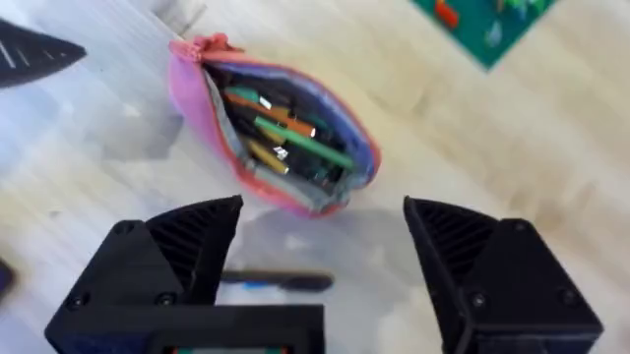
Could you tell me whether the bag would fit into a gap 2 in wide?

No.

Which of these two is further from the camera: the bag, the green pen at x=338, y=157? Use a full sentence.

Between the bag and the green pen at x=338, y=157, the object deeper in the scene is the green pen.

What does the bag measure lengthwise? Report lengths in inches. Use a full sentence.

Measured along its longest side, the bag is about 7.7 in.

